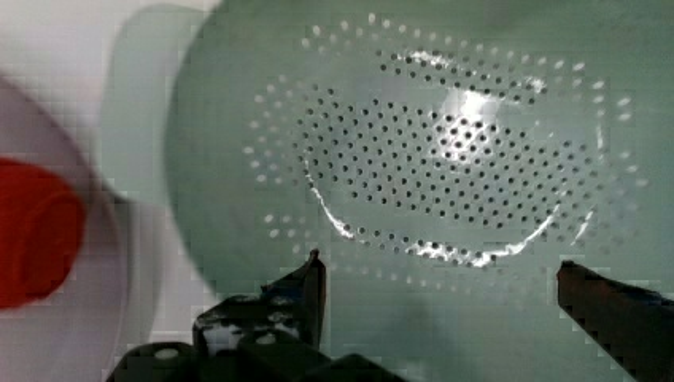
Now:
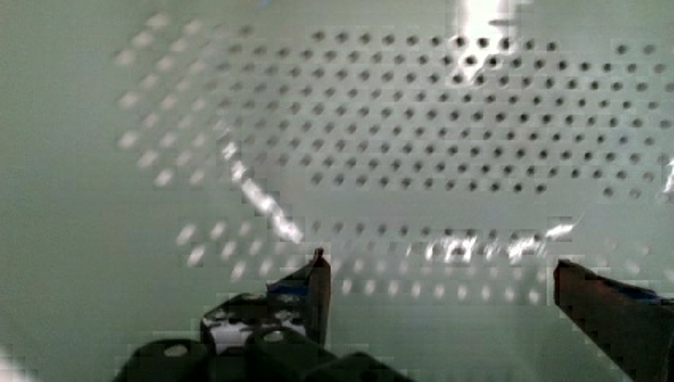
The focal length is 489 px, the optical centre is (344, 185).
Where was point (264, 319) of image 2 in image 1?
on the gripper
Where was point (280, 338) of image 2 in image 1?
on the gripper
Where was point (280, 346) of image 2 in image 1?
on the gripper
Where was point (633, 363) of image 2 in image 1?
on the gripper
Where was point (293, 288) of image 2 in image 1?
on the gripper
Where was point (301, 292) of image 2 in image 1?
on the gripper
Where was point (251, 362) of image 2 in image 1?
on the gripper
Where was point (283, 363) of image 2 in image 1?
on the gripper
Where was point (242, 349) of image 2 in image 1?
on the gripper
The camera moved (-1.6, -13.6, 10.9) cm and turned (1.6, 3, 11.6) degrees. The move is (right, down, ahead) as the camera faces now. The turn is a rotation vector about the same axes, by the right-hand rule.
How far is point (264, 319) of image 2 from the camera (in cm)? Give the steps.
Same point in image 1: it moves with the camera, so can't triangulate
Depth ~ 11.3 cm
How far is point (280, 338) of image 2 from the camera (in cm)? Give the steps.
Same point in image 1: it moves with the camera, so can't triangulate
Depth ~ 10.3 cm
